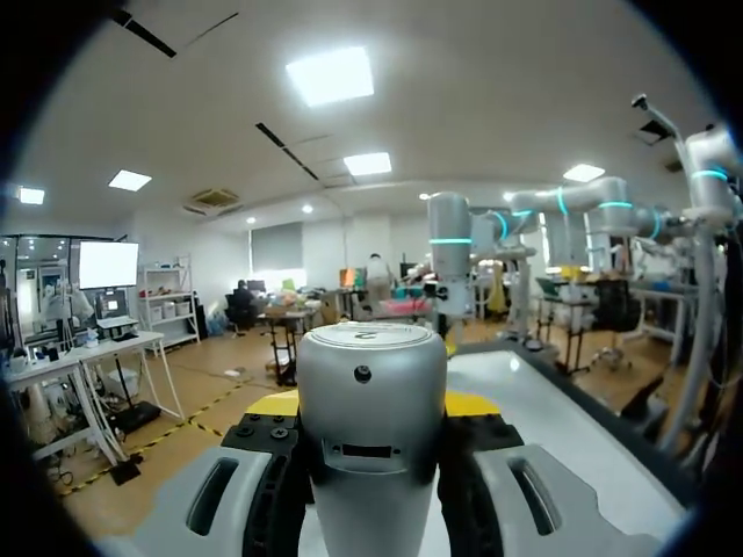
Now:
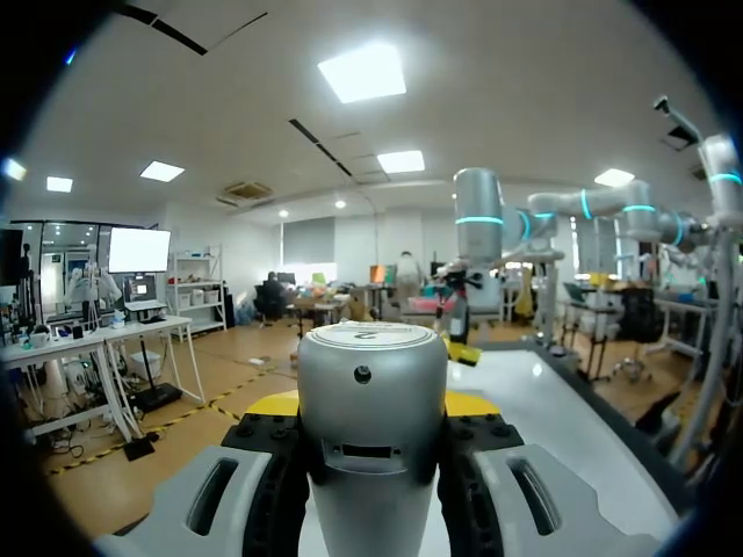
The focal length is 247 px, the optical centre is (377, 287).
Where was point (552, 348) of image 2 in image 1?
[528, 343]
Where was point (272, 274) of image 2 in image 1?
[242, 282]
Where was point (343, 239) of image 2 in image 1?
[311, 244]
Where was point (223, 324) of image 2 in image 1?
[196, 336]
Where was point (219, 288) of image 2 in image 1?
[190, 299]
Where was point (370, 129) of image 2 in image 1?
[338, 132]
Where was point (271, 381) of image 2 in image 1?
[248, 392]
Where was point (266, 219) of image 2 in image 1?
[234, 227]
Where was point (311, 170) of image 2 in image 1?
[278, 174]
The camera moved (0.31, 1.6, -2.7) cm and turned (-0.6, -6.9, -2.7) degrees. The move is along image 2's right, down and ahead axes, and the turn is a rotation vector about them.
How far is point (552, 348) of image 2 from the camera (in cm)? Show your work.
In image 1: (528, 343)
Lens distortion: too large to triangulate
Depth by eye ≈ 185.4 cm
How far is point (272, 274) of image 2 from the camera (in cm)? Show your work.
In image 1: (242, 282)
Lens distortion: too large to triangulate
Depth by eye ≈ 540.4 cm
